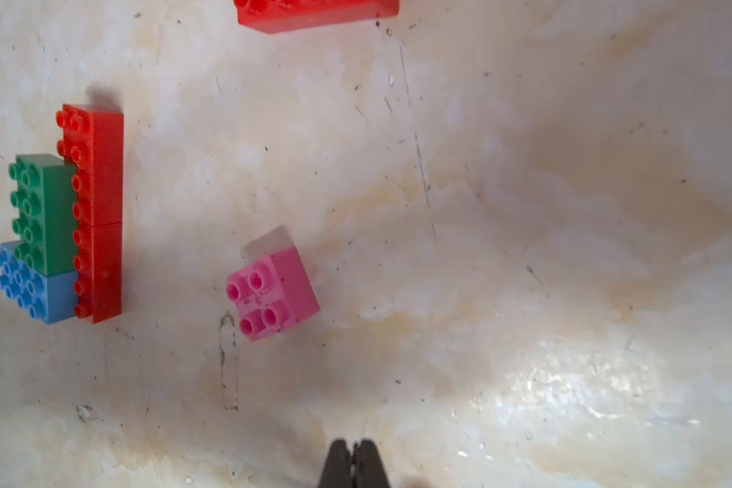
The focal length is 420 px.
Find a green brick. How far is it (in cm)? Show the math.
Pixel: (45, 194)
Edge pixels: (42, 154), (43, 274)
Span in the image = sqrt((43 - 42)**2 + (274 - 154)**2) = 120 px
True span ~ 6.8 cm
Depth = focal length * true span / span in the image = 420 * 6.8 / 120 = 23.8 cm
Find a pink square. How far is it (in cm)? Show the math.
Pixel: (268, 289)
Edge pixels: (237, 308), (308, 280)
Span in the image = sqrt((308 - 237)**2 + (308 - 280)**2) = 76 px
True span ~ 3.7 cm
Depth = focal length * true span / span in the image = 420 * 3.7 / 76 = 20.4 cm
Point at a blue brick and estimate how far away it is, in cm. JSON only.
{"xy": [45, 297], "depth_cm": 26.0}
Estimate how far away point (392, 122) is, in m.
0.166
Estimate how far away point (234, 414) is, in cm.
24.5
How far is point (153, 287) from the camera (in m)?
0.266
